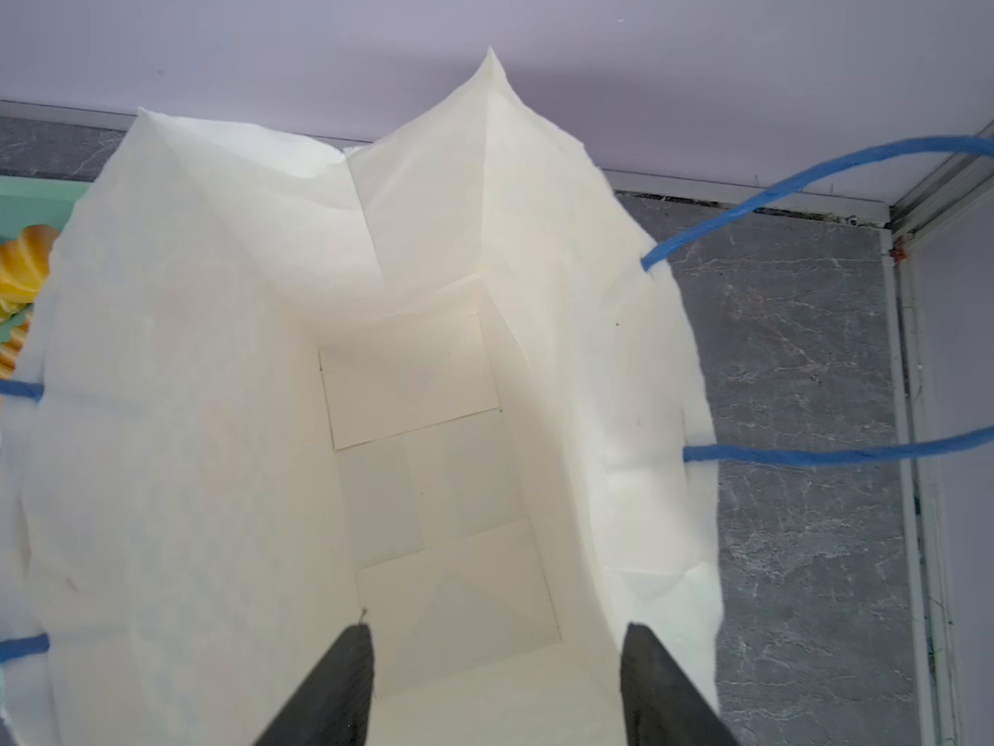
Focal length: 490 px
Prompt: How far from the camera would you say the paper bag @ (x=441, y=319) is, in cm? Roughly is fine. Just the number.
Response: 40

Prompt: What's the horizontal offset of the paper bag @ (x=441, y=319) from the tool tip in this view, in cm? Roughly is fine.
Response: 4 left

